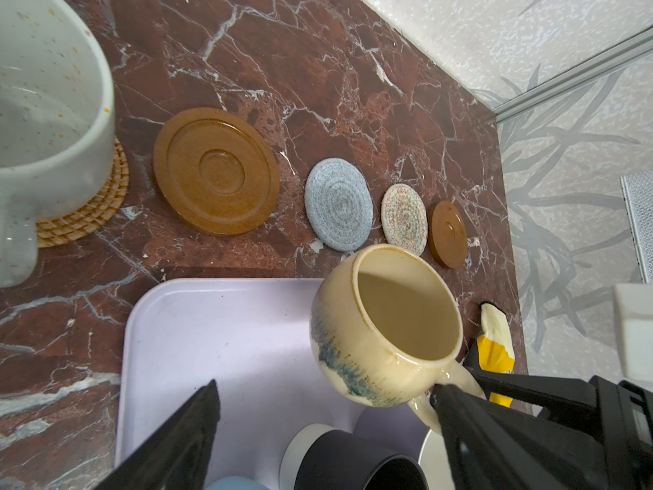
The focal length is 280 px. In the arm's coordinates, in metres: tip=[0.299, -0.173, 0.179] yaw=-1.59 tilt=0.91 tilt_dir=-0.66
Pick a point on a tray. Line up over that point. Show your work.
Tray: at (205, 329)
Spot straight below the gripper: (200, 350)
Gap right in the image ~ 0.003 m
Gap up in the image ~ 0.015 m
Image right, in the arm's axes = (cos(yaw), sin(yaw)) = (cos(-1.59), sin(-1.59)) = (-0.019, -1.000)
Image up, in the arm's axes = (-sin(yaw), cos(yaw)) = (1.000, -0.019)
Move = gap right * image right + gap up * image up = 0.003 * (-0.019, -1.000) + 0.015 * (1.000, -0.019) = (0.015, -0.003) m
New position = tip + move = (0.299, -0.173) + (0.015, -0.003) = (0.314, -0.176) m
Distance to move = sqrt(0.015**2 + (-0.003)**2) = 0.015 m
Lined up before the move (within 0.02 m)? 0.015 < 0.02, so yes
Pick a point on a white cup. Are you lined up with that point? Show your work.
White cup: at (26, 96)
Spot straight below the gripper: (200, 350)
Gap right in the image ~ -0.120 m
Gap up in the image ~ 0.153 m
Image right, in the arm's axes = (cos(yaw), sin(yaw)) = (cos(-1.59), sin(-1.59)) = (-0.019, -1.000)
Image up, in the arm's axes = (-sin(yaw), cos(yaw)) = (1.000, -0.019)
Move = gap right * image right + gap up * image up = -0.120 * (-0.019, -1.000) + 0.153 * (1.000, -0.019) = (0.155, 0.117) m
New position = tip + move = (0.299, -0.173) + (0.155, 0.117) = (0.454, -0.056) m
Distance to move = sqrt(0.155**2 + 0.117**2) = 0.194 m
Lined up (within 0.02 m)? 0.194 >= 0.02, so no
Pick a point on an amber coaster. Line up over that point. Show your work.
Amber coaster: at (61, 230)
Spot straight below the gripper: (200, 350)
Gap right in the image ~ -0.094 m
Gap up in the image ~ 0.078 m
Image right, in the arm's axes = (cos(yaw), sin(yaw)) = (cos(-1.59), sin(-1.59)) = (-0.019, -1.000)
Image up, in the arm's axes = (-sin(yaw), cos(yaw)) = (1.000, -0.019)
Move = gap right * image right + gap up * image up = -0.094 * (-0.019, -1.000) + 0.078 * (1.000, -0.019) = (0.080, 0.093) m
New position = tip + move = (0.299, -0.173) + (0.080, 0.093) = (0.379, -0.080) m
Distance to move = sqrt(0.080**2 + 0.093**2) = 0.123 m
Lined up before the move (within 0.02 m)? 0.123 >= 0.02, so no
